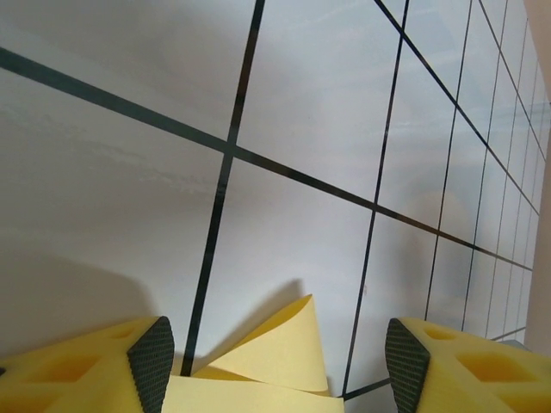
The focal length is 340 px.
Question: Depth to the paper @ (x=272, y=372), please. Answer in inches. A rough figure will do. Just the number.
Answer: 5

